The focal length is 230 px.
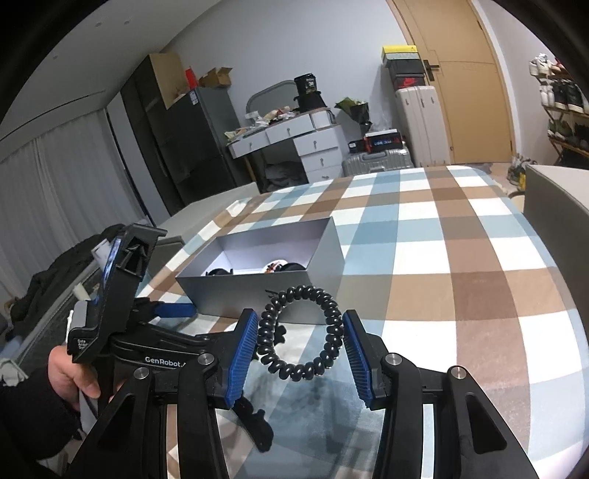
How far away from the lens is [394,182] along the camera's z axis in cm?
46.2

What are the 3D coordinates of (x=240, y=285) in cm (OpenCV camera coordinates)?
(-5.7, 2.8, 20.9)

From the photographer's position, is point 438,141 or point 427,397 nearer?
point 427,397

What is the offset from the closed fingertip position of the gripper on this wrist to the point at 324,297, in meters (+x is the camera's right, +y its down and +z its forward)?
(0.013, -0.012, 0.000)

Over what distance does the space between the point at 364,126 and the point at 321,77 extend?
638 mm

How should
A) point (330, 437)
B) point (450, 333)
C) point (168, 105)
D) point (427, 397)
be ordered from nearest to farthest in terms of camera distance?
point (427, 397) → point (330, 437) → point (450, 333) → point (168, 105)

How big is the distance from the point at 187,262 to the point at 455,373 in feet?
1.688

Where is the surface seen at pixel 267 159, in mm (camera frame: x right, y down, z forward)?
(-353, -1003, 2205)

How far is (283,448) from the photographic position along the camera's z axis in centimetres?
11.4

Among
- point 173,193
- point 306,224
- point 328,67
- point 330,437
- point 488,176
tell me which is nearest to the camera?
point 330,437

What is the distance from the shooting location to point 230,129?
1.949 meters

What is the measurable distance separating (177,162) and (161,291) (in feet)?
7.679

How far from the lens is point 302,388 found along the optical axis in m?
0.154

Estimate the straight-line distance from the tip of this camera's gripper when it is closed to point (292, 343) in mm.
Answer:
81

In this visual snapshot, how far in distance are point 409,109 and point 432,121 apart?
0.598ft

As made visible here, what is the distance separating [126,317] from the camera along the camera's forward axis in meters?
0.126

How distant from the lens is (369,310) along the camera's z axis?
0.201 m

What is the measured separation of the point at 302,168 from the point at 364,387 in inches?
82.59

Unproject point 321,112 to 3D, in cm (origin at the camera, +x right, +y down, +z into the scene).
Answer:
(15.7, -109.7, 148.2)

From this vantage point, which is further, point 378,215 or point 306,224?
point 378,215

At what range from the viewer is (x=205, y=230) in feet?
1.834

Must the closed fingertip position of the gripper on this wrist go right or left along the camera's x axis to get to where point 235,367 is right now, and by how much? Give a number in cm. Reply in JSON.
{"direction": "left", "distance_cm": 2.6}

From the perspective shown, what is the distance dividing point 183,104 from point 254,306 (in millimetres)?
2319

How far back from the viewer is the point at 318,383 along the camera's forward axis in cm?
15.4

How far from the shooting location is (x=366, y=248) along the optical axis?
0.932ft

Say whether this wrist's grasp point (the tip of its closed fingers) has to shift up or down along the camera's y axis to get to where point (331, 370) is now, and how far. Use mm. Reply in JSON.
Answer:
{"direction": "down", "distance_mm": 53}
